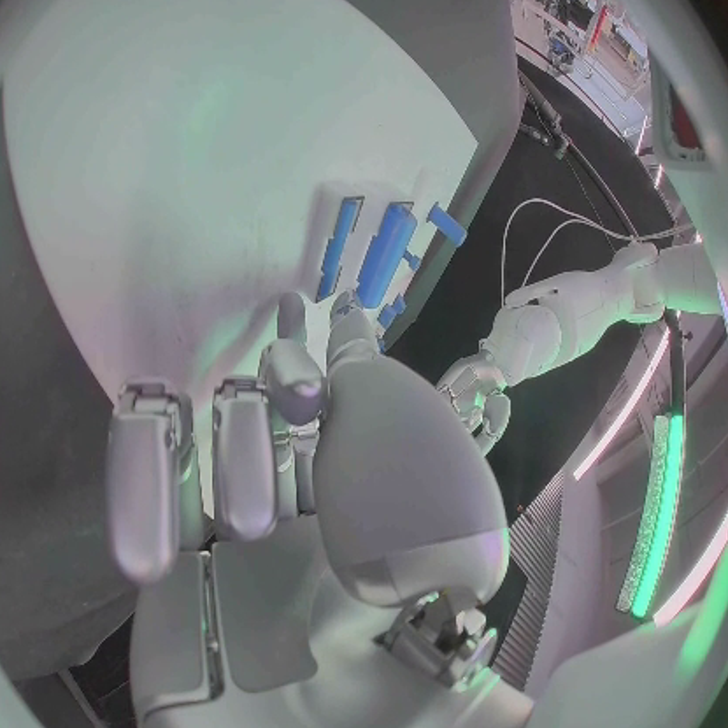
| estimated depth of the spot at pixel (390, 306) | 30.5 centimetres. |
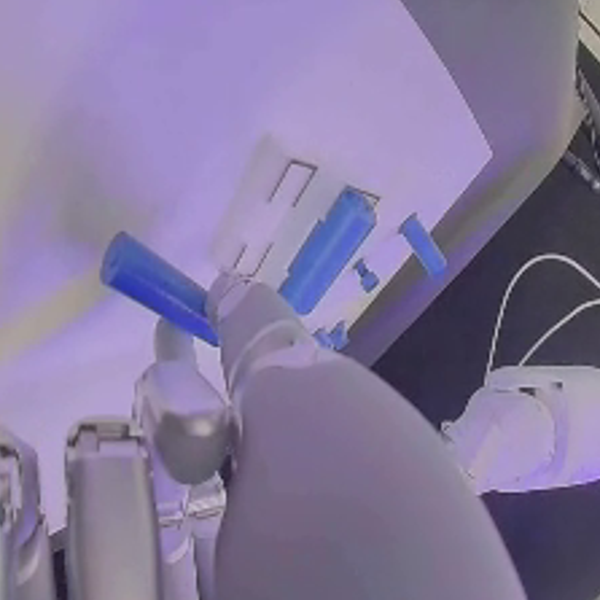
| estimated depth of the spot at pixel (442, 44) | 16.9 centimetres. |
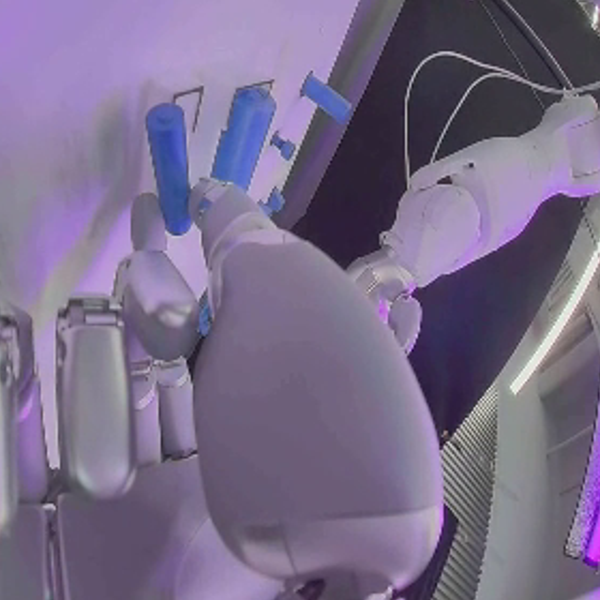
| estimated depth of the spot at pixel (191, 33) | 9.1 centimetres. |
